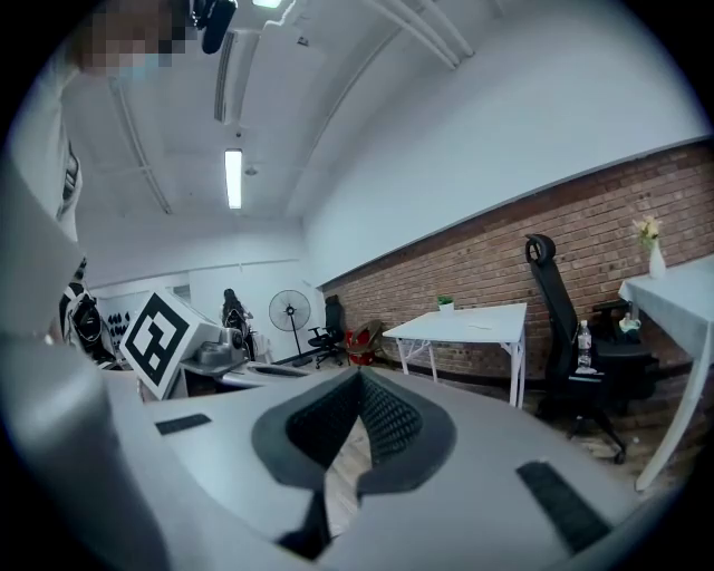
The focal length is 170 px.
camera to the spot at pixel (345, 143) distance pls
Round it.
about 78 in
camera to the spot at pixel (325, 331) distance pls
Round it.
about 125 in
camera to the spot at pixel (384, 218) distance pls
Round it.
about 69 in
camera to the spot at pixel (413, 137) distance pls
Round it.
about 50 in
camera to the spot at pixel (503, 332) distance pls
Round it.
about 22 in
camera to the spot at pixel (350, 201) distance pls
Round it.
about 86 in
